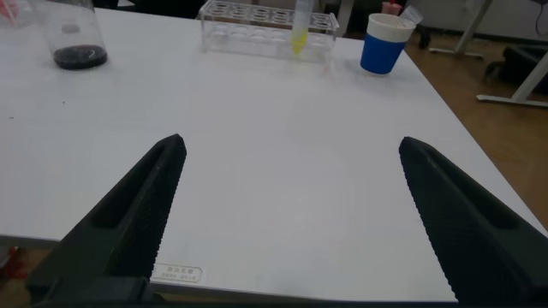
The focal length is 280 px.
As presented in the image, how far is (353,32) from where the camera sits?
9.849 feet

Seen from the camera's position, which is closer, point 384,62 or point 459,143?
point 459,143

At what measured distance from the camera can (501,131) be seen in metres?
1.78

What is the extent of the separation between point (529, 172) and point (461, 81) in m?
1.05

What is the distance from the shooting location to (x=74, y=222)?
0.24 metres

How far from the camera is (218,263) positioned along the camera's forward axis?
229mm

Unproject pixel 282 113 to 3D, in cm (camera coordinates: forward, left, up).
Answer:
(39.4, -1.6, 6.2)

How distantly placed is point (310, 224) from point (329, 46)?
375 mm

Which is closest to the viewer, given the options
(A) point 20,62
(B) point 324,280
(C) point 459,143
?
(B) point 324,280

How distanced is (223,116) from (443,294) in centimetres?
30.5

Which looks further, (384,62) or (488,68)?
(488,68)

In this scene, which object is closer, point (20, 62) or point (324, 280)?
point (324, 280)

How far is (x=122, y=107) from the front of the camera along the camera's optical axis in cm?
36.8

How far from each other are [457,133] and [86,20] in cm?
55.9

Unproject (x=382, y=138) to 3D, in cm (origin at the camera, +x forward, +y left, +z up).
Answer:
(37.6, -15.0, 2.6)

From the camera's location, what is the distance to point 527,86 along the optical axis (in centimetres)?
195.3

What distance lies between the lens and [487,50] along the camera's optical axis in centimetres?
298.0

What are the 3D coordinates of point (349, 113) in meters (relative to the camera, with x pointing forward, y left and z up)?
(0.413, -0.115, 0.065)

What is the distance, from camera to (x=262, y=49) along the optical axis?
52.3cm

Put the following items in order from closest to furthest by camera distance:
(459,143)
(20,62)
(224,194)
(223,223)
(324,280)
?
(324,280) → (223,223) → (224,194) → (459,143) → (20,62)

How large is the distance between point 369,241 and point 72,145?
33.0 centimetres

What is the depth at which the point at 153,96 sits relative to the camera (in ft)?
1.29

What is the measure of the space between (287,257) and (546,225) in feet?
5.10
